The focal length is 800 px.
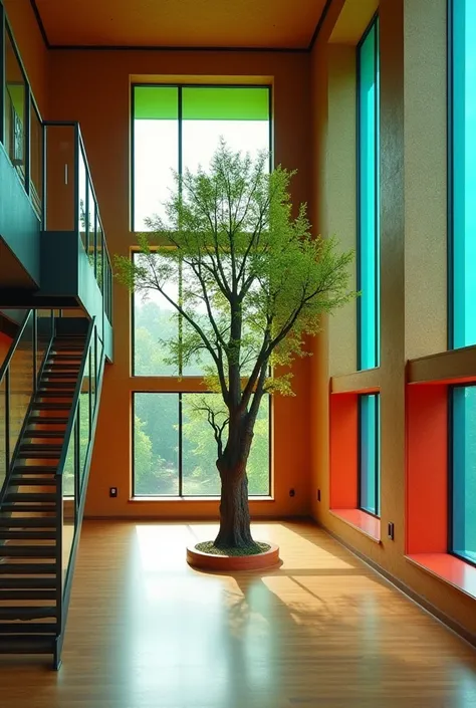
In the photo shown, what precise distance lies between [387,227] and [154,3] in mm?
6036

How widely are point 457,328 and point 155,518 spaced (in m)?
6.97

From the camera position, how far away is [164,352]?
44.2 ft

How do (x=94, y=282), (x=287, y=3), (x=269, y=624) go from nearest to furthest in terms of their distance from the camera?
(x=269, y=624), (x=94, y=282), (x=287, y=3)

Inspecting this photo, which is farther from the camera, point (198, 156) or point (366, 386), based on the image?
point (198, 156)

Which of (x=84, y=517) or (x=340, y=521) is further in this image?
(x=84, y=517)

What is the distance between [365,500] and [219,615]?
180 inches

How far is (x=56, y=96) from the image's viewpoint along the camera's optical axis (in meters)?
13.5

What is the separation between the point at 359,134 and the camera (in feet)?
38.8

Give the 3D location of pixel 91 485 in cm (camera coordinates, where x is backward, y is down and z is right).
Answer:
(-1318, 218, -242)

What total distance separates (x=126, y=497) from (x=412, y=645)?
763cm

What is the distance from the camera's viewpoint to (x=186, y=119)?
1384 cm

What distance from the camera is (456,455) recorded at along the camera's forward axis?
25.6 feet

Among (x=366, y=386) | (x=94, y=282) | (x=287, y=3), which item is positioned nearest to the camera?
(x=94, y=282)

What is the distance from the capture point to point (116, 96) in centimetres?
1359

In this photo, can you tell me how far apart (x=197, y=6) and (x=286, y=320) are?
561 cm

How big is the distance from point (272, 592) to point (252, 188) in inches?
193

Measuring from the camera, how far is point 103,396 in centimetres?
1332

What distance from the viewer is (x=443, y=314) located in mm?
8047

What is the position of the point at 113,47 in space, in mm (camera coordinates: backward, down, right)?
(-13602, -5231, -2118)

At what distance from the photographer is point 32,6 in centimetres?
1214

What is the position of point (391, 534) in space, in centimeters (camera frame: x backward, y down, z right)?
(-855, 194, 164)

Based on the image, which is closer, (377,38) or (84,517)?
(377,38)
